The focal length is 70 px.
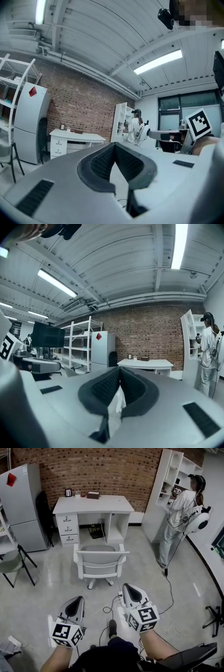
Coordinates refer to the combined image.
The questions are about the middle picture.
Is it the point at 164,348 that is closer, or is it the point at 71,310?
the point at 164,348

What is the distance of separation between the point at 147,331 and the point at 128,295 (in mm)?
1385

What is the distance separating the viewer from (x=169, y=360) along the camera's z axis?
4.396 feet

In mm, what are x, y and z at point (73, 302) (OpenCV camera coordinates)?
(-1489, -1262, 2219)

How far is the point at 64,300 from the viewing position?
222.3cm

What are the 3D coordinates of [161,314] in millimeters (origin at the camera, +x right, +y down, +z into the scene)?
(1446, -643, 1565)

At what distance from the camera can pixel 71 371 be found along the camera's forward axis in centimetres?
97.6

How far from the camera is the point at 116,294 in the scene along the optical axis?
201.5cm

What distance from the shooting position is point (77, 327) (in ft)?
8.198

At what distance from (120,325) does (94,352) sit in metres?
1.128

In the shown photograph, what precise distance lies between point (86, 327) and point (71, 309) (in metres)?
1.133

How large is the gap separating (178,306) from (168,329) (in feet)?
2.949

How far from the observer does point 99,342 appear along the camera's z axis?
65.28 inches

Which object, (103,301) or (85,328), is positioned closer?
(103,301)

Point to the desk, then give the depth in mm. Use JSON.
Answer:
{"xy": [145, 364], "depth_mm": 1222}

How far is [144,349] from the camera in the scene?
5.575 ft

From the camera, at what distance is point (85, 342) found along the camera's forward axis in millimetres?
2675

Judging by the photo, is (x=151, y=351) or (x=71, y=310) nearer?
(x=151, y=351)
